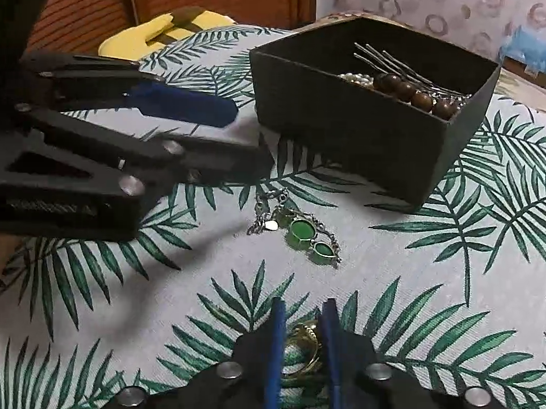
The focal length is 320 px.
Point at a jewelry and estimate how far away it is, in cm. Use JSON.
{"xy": [309, 234], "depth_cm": 15.7}
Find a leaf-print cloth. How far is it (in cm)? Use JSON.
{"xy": [540, 279], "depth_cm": 13.6}
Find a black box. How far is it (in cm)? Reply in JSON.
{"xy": [373, 134], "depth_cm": 15.3}
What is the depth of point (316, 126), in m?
0.18
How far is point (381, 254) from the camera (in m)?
0.15
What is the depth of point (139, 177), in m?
0.09
